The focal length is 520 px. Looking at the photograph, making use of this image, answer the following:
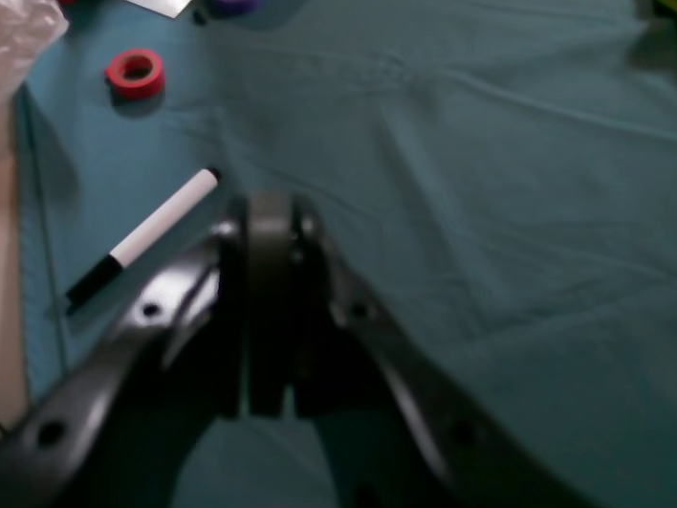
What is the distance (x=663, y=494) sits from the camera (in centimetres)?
31.3

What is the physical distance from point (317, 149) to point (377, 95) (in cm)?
8.2

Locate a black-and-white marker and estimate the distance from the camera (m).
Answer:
(142, 235), 0.354 m

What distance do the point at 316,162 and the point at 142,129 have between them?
147 millimetres

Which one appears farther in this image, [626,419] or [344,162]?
[344,162]

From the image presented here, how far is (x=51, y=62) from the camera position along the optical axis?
448mm

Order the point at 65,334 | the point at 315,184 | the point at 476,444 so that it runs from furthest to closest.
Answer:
the point at 315,184
the point at 65,334
the point at 476,444

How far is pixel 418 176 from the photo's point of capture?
419 millimetres

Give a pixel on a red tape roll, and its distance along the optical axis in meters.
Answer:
(135, 72), 0.447 meters

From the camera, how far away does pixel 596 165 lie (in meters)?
0.442

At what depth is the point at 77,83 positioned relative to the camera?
43.7 centimetres

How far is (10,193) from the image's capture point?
0.372 meters

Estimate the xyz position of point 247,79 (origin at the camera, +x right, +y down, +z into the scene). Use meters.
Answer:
(-0.082, -0.154, 0.459)

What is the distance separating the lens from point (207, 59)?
0.468 metres

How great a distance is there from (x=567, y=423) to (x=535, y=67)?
319 mm

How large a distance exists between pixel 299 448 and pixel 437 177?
0.232 metres

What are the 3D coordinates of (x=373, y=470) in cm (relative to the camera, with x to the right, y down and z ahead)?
(0.5, 3.1, 7.5)

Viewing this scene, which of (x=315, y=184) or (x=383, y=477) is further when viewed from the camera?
(x=315, y=184)

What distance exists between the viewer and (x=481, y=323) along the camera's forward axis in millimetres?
358
